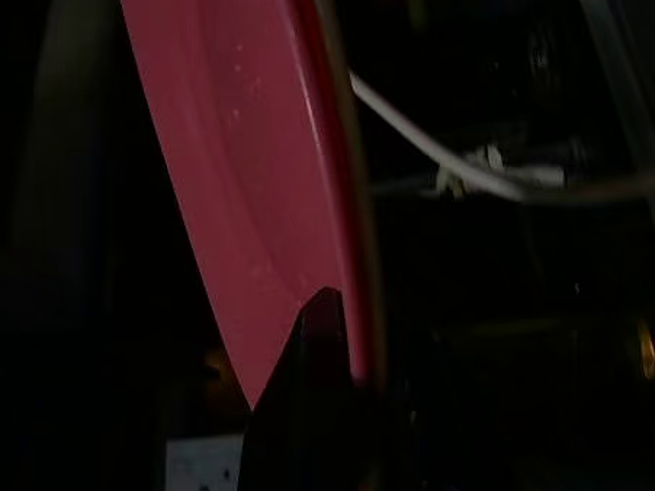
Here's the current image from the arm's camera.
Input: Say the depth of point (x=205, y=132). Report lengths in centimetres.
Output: ~20.0 cm
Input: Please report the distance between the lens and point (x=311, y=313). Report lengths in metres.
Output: ~0.087 m
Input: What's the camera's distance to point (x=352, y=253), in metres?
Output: ~0.080 m
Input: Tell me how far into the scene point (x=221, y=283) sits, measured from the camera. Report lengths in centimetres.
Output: ~22.3 cm
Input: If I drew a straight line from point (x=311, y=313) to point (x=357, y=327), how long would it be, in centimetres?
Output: ~0.9 cm
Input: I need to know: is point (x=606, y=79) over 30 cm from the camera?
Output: yes
